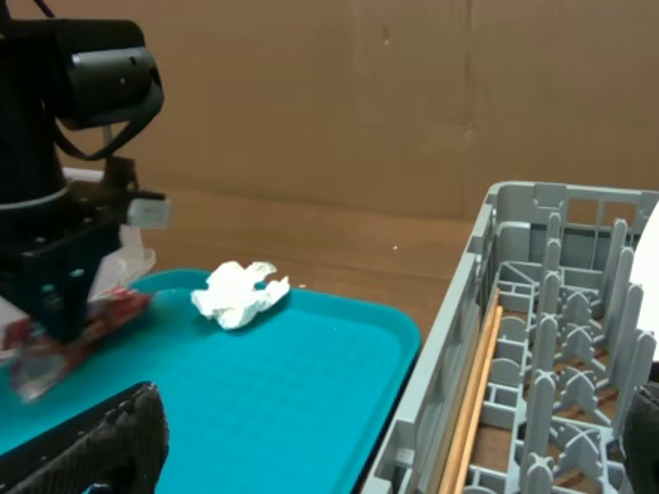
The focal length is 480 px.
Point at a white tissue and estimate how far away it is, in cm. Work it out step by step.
Location: (229, 302)
Edges: (215, 318), (269, 263)
Size in the image = √((269 − 215)² + (318 − 263)²) = 77 px
Physical size ≈ 6.6 cm
Distance from the camera = focal length × physical size / size in the image = 480 × 6.6 / 77 = 41.1 cm
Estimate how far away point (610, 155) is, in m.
0.547
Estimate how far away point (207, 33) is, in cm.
65.9
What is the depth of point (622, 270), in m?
0.354
